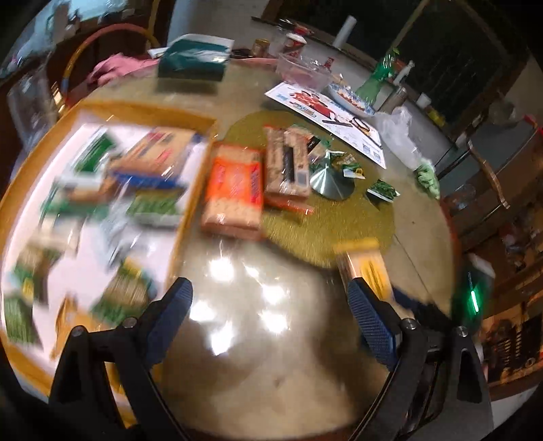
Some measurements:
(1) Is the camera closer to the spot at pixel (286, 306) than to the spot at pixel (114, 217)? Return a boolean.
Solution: false
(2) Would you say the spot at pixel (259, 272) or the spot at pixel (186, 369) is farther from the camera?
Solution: The spot at pixel (259, 272) lies farther out.
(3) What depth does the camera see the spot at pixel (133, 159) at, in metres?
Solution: Close to 0.146 metres.
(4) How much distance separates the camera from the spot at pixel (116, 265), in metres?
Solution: Roughly 0.135 metres from the viewpoint.
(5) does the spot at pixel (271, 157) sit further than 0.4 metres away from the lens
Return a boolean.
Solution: false
